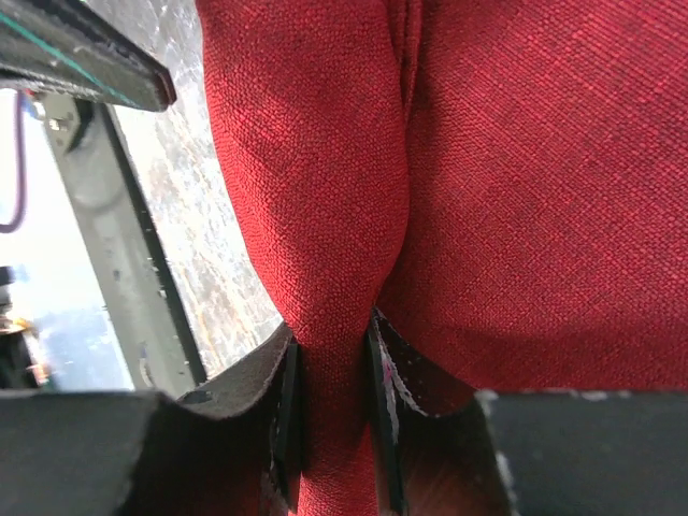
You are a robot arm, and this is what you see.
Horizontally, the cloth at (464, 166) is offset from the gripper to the right.
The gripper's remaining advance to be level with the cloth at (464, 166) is 0.013 m.
